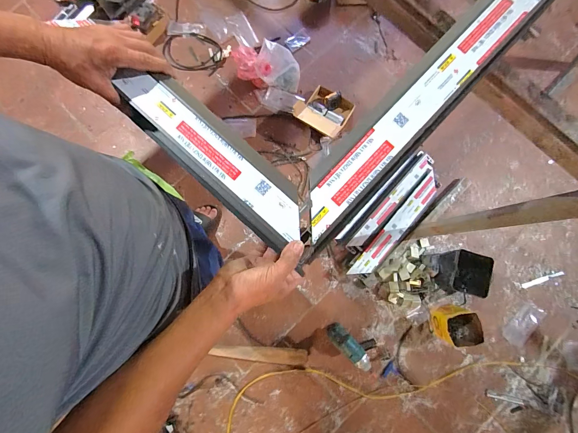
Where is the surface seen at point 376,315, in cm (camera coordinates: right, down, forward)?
(36.7, 41.2, 125.4)

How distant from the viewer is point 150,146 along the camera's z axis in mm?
1332

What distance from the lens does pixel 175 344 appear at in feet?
1.160

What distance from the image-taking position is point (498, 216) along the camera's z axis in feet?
2.476

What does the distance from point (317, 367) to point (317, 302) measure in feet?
0.824

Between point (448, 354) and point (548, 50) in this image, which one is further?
point (548, 50)

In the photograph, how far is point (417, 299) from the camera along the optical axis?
4.053ft

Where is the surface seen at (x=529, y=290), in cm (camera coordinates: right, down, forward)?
(101.3, 31.2, 126.3)

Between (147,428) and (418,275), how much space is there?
3.761 ft

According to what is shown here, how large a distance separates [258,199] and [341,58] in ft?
4.220

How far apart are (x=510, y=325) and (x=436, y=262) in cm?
39.7

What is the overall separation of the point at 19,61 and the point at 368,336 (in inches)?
76.02

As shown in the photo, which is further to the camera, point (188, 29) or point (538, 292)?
point (188, 29)

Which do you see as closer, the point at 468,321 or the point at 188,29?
the point at 468,321

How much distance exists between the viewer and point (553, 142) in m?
0.506

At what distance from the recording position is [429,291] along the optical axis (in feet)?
4.062

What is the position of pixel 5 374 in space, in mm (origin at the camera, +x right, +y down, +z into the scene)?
(-162, 90, 171)

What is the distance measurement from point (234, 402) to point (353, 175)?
1.174 meters

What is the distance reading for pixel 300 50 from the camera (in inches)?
56.05

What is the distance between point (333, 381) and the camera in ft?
3.967

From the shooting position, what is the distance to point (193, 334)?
0.360 meters
